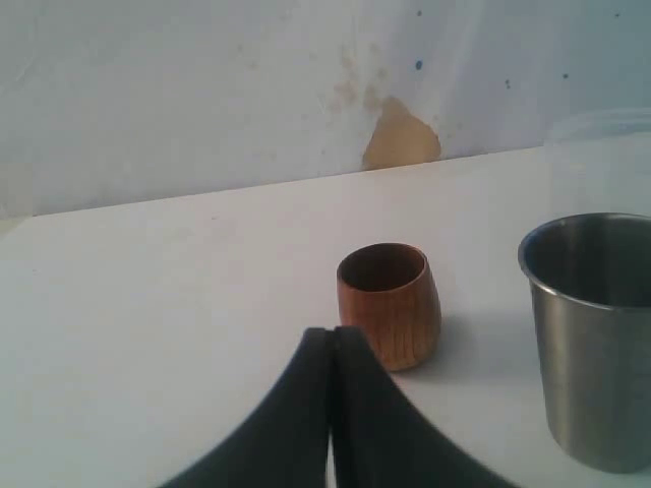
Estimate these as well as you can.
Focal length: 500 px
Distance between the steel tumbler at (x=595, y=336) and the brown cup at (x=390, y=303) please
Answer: approx. 12.6 cm
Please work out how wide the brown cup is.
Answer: approx. 6.9 cm
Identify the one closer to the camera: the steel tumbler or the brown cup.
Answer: the steel tumbler
